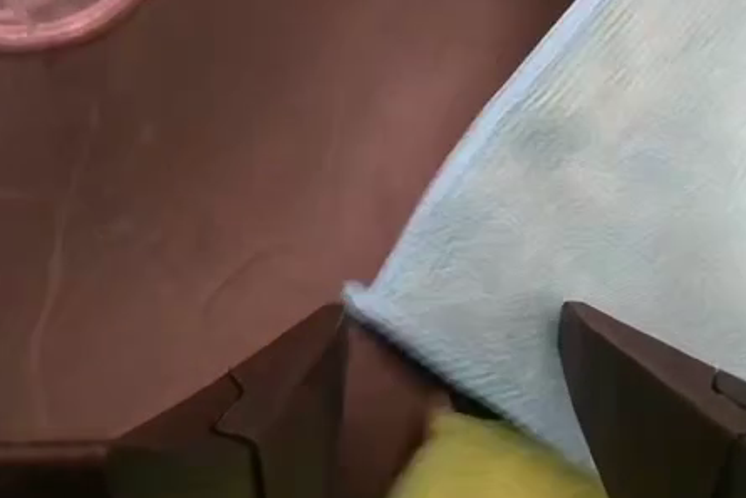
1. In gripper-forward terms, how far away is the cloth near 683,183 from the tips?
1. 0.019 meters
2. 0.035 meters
2
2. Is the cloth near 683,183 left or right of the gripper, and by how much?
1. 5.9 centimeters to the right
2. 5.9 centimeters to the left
1
